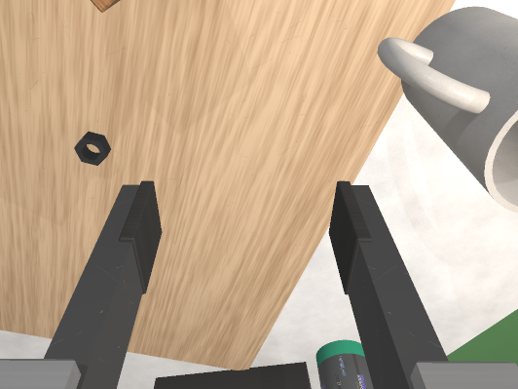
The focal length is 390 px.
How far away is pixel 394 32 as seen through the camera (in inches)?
9.00

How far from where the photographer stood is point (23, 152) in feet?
0.88

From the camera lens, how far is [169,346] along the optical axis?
0.41 m

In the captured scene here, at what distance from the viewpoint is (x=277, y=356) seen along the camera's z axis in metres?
0.43

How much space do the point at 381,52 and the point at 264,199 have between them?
0.475ft

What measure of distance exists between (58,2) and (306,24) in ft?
0.46

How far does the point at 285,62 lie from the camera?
9.33 inches

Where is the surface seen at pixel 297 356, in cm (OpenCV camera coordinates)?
(4.1, 17.6, 42.8)

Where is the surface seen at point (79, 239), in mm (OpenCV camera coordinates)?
(-149, 37, 317)

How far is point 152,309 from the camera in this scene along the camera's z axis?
37.2 centimetres

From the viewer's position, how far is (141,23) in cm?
22.0

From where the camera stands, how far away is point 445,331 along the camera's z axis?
1.330ft

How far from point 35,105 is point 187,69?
0.10m

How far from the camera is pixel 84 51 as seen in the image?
228mm

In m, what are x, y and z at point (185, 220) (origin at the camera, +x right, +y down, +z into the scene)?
(-0.059, 0.021, 0.308)

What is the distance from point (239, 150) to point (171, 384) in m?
0.31
